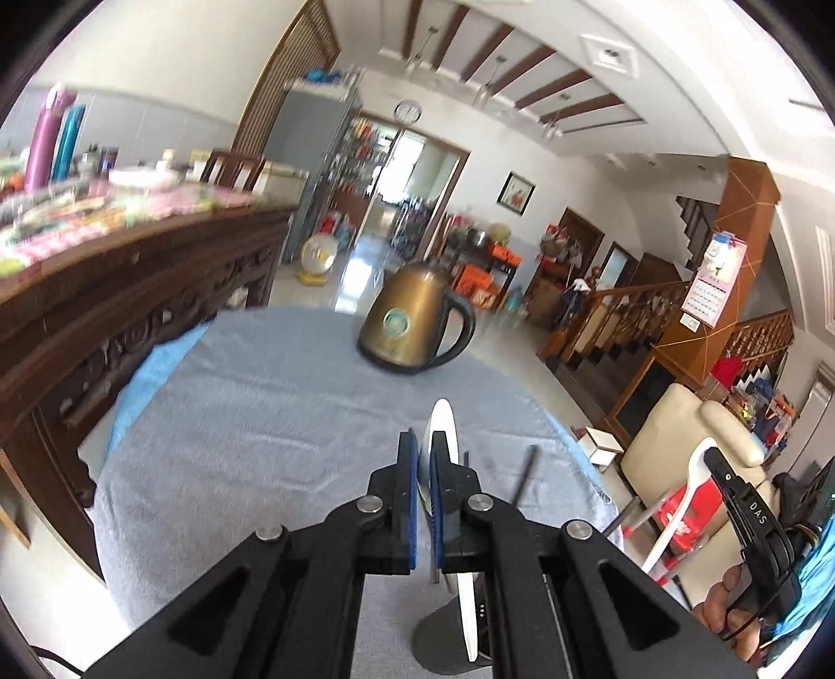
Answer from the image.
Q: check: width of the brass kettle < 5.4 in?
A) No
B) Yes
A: A
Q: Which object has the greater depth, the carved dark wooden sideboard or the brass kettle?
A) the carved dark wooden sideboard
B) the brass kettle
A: B
